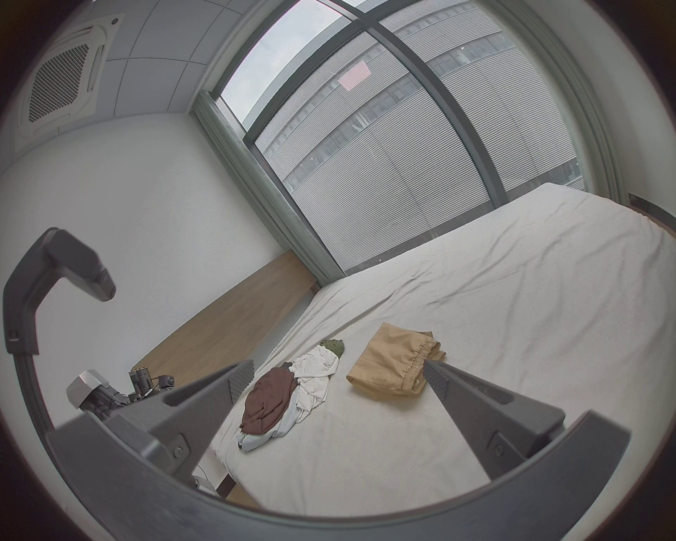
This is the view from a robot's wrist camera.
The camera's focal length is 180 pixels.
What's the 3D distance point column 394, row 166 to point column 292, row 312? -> Around 136.8 cm
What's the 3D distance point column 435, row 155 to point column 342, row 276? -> Around 120.1 cm
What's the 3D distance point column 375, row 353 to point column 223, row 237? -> Around 134.7 cm
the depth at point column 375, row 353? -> Around 51.8 cm
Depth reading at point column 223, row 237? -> Around 126.3 cm
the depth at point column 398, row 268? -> Around 108.1 cm
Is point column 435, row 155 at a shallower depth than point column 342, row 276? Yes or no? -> Yes
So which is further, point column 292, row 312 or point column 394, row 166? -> Point column 292, row 312
